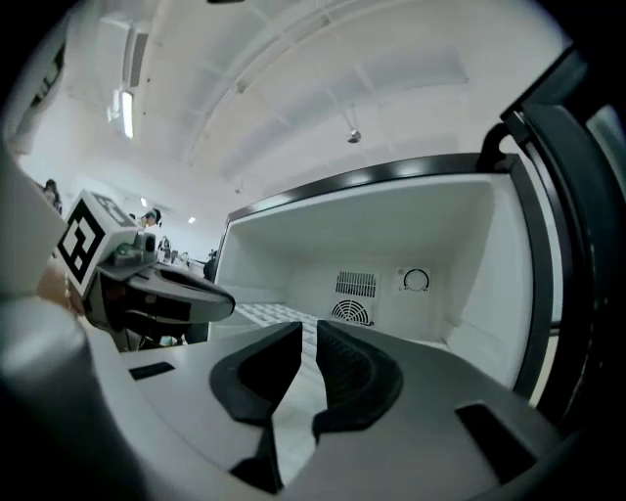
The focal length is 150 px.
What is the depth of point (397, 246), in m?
0.201
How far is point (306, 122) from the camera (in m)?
1.965
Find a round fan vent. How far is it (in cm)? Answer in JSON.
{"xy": [354, 311], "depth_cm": 28.4}
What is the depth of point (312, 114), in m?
1.821
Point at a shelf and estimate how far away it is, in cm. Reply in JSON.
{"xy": [262, 313], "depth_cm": 25.7}
